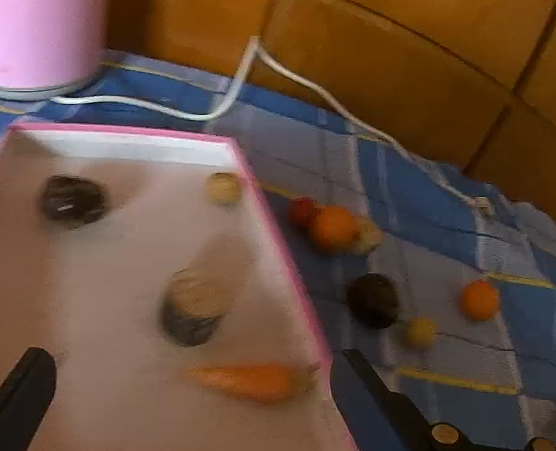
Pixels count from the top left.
**What depth does the camera see pixel (x=520, y=217) at? Answer in a sentence.**
Pixel (x=520, y=217) lies at roughly 60.2 centimetres from the camera.

**In terms of depth, which comes first from the camera: pixel (x=150, y=167) or pixel (x=446, y=54)? Answer in a sentence.**
Out of pixel (x=150, y=167) and pixel (x=446, y=54), closest to the camera is pixel (x=150, y=167).

**Does pixel (x=302, y=65) or pixel (x=222, y=246) sit farther from the camera? Answer in a sentence.**
Comparing pixel (x=302, y=65) with pixel (x=222, y=246), the object at greater depth is pixel (x=302, y=65).

**Please report the distance between the lens and pixel (x=303, y=369). Answer in a sentence.**
The range from the camera to pixel (x=303, y=369) is 21.1 centimetres.

**Guess how far pixel (x=255, y=18) is from the lens. Answer in a sentence.**
The distance between the camera and pixel (x=255, y=18) comes out to 46.7 centimetres.

**Measure pixel (x=303, y=369) to pixel (x=255, y=18), straight line. Answer in a sentence.**
The distance of pixel (x=303, y=369) from pixel (x=255, y=18) is about 44.1 centimetres.

**Judging from the image, how far is pixel (x=222, y=246) from pixel (x=446, y=54)? Answer in a sentence.**
The vector from pixel (x=222, y=246) to pixel (x=446, y=54) has a length of 44.8 centimetres.

